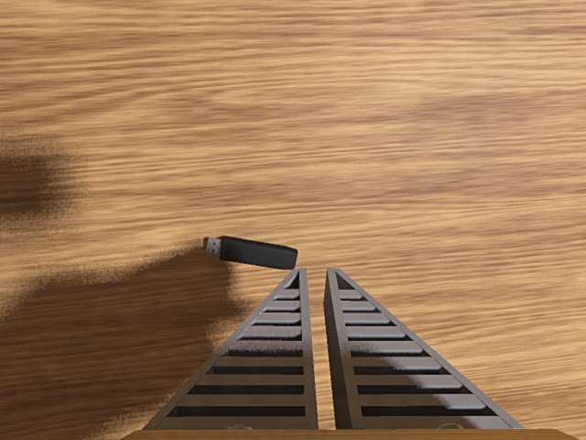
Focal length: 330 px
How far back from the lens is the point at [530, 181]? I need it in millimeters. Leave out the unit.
179
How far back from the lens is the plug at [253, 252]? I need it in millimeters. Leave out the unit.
166
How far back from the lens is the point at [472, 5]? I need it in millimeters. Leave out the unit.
155
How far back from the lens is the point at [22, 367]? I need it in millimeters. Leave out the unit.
177
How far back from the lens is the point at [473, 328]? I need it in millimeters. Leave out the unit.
199
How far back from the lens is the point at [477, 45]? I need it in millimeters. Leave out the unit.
159
